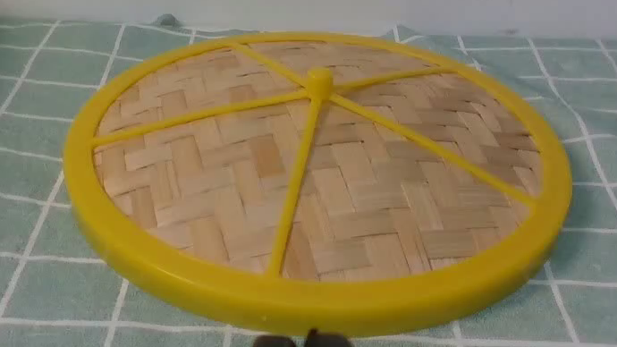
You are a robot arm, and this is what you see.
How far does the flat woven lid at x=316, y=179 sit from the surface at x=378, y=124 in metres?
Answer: about 0.053 m
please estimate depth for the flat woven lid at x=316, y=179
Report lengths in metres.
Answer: about 0.367 m
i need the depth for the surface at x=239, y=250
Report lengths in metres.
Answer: about 0.338 m
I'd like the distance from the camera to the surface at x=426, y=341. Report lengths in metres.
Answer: about 0.326 m
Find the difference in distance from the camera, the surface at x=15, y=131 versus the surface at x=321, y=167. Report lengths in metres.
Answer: about 0.066 m
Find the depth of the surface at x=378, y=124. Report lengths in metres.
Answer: about 0.401 m
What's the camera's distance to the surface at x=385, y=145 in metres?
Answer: about 0.388 m
